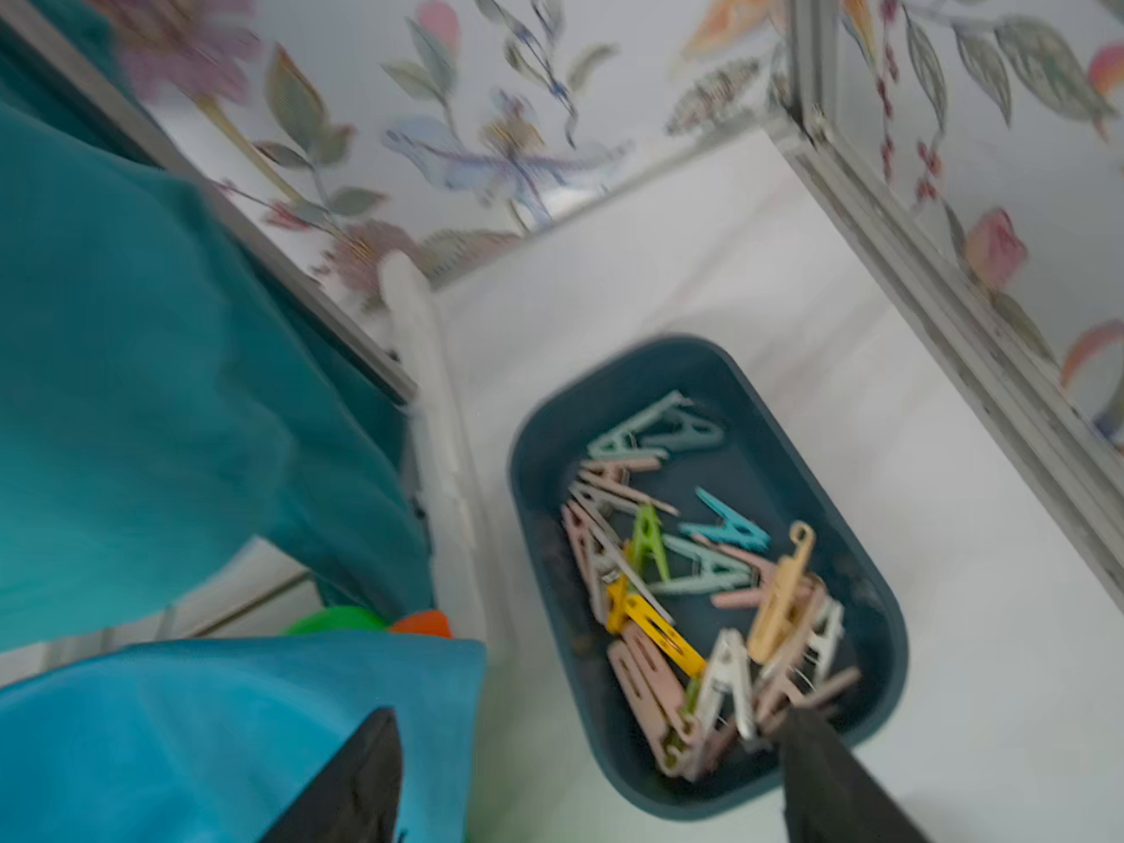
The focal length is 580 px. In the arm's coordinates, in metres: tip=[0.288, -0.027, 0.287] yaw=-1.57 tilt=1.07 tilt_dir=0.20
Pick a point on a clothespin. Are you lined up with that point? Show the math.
Clothespin: pixel (773, 622)
Where the gripper would land if it went straight down: (748, 796)
Error right in the image ≈ 0.021 m
Error up in the image ≈ 0.079 m
Image right, in the arm's axes = (cos(yaw), sin(yaw)) = (cos(-1.57), sin(-1.57)) = (0.001, -1.000)
Image up, in the arm's axes = (-sin(yaw), cos(yaw)) = (1.000, 0.001)
Move = error right × image right + error up × image up = 0.021 × (0.001, -1.000) + 0.079 × (1.000, 0.001) = (0.079, -0.021) m
Goal = tip + move = (0.288, -0.027) + (0.079, -0.021) = (0.367, -0.048) m
Distance to move = √(0.079² + (-0.021)²) = 0.082 m
Lined up (within 0.02 m)? 0.082 ≥ 0.02, so no
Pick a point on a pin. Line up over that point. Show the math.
Pin: pixel (715, 571)
Where the gripper would land if it went straight down: (748, 796)
Error right in the image ≈ -0.011 m
Error up in the image ≈ 0.114 m
Image right, in the arm's axes = (cos(yaw), sin(yaw)) = (cos(-1.57), sin(-1.57)) = (0.001, -1.000)
Image up, in the arm's axes = (-sin(yaw), cos(yaw)) = (1.000, 0.001)
Move = error right × image right + error up × image up = -0.011 × (0.001, -1.000) + 0.114 × (1.000, 0.001) = (0.114, 0.011) m
Goal = tip + move = (0.288, -0.027) + (0.114, 0.011) = (0.402, -0.016) m
Distance to move = √(0.114² + 0.011²) = 0.115 m
Lined up to begin with (within 0.02 m)? 0.115 ≥ 0.02, so no
